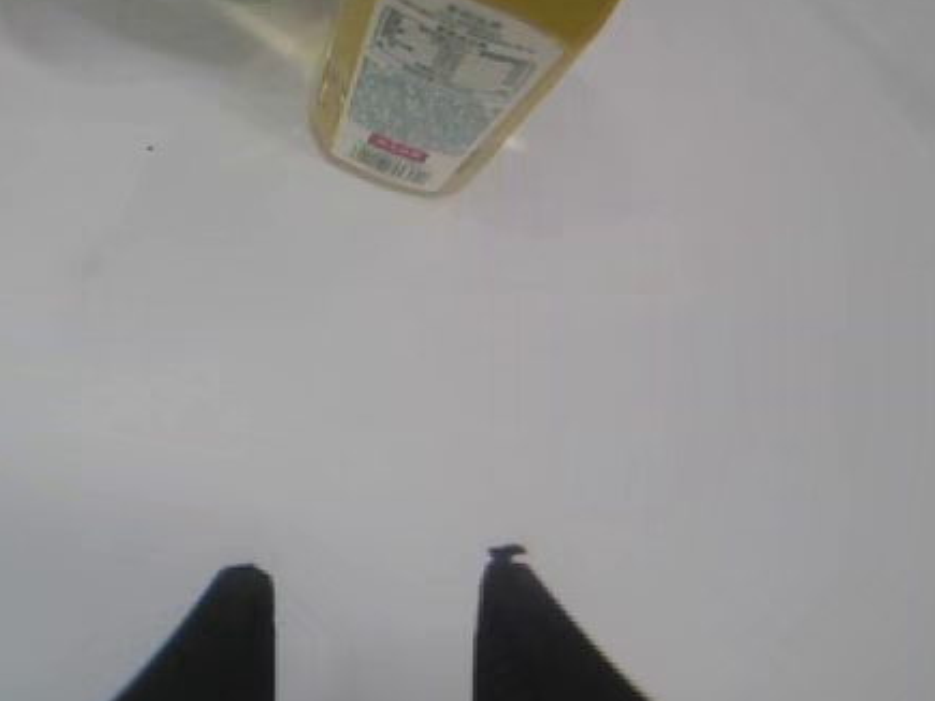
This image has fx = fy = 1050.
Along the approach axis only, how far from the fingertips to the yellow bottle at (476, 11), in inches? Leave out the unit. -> 5.5
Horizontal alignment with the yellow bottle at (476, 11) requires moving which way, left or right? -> right
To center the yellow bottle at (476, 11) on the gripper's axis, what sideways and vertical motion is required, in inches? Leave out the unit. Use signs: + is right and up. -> [0.9, 2.4]
